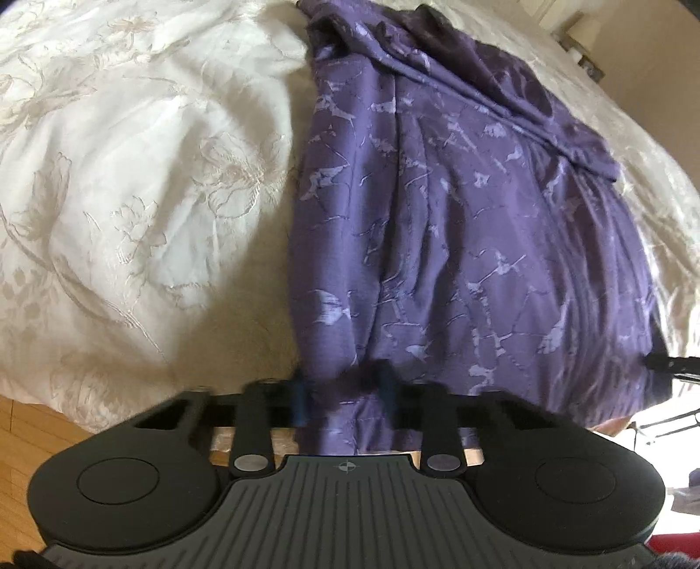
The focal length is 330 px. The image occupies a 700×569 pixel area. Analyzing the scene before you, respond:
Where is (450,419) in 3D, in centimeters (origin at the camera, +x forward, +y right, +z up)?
(7.8, 2.6, -3.2)

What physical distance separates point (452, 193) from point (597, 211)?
0.20 m

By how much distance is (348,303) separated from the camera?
0.15 meters

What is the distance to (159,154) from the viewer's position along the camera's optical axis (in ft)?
0.48

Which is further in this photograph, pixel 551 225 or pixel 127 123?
pixel 551 225

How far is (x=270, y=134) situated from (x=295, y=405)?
0.505ft

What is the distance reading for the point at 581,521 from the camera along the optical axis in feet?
0.12

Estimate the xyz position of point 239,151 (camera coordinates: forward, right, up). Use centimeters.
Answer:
(16.2, -6.2, 8.1)

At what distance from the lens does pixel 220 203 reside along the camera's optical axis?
5.94 inches

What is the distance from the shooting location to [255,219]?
155 millimetres

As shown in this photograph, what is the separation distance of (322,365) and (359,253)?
0.06 meters

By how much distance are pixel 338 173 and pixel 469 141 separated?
0.420 feet

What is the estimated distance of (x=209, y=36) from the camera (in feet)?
0.63

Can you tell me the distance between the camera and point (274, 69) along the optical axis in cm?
19.8

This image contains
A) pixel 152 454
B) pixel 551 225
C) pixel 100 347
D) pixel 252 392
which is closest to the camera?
pixel 152 454

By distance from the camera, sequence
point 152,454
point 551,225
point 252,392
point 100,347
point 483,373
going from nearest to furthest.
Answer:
point 152,454 → point 252,392 → point 100,347 → point 483,373 → point 551,225

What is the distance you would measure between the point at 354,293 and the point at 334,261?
0.066 ft

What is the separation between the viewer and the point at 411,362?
16.0 centimetres

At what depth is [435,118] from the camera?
0.705 ft

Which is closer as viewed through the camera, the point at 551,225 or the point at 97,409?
the point at 97,409

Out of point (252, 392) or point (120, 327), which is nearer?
point (252, 392)

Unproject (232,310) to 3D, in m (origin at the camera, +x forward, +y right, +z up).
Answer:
(0.147, -0.055, -0.007)

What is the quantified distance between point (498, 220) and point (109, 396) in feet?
0.83
